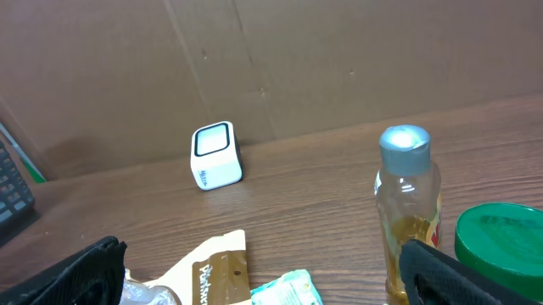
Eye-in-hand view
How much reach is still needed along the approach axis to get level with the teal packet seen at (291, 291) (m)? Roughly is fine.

0.11 m

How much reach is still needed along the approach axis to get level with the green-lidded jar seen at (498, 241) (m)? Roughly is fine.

0.07 m

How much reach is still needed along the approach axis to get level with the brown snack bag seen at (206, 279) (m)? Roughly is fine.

0.13 m

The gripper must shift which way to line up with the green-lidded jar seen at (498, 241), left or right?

right

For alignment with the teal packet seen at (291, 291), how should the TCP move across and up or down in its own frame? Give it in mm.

right: 20 mm and down: 156 mm

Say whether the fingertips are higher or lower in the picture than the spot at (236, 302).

higher

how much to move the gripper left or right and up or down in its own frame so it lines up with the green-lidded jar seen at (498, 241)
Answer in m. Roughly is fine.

right: 0.15 m and down: 0.06 m

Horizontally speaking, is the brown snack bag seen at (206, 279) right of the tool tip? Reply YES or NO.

NO

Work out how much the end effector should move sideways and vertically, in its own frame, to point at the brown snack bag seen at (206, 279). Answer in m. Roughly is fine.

left: 0.07 m and down: 0.17 m

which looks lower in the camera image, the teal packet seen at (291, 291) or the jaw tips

the teal packet seen at (291, 291)

